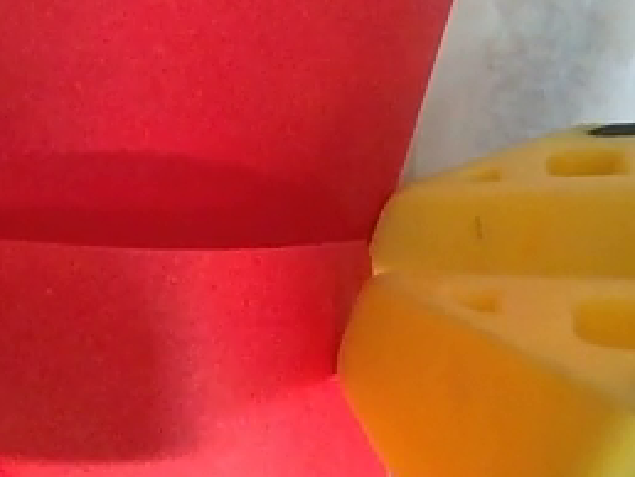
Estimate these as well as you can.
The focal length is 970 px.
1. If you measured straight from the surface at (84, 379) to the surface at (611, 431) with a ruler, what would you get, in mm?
50 millimetres
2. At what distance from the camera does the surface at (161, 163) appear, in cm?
10.1 centimetres
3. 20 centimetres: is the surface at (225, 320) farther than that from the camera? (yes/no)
no
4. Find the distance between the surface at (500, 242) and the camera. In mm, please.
124 millimetres
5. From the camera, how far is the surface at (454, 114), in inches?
6.0 inches
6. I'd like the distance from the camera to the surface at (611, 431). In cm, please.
8.2 centimetres
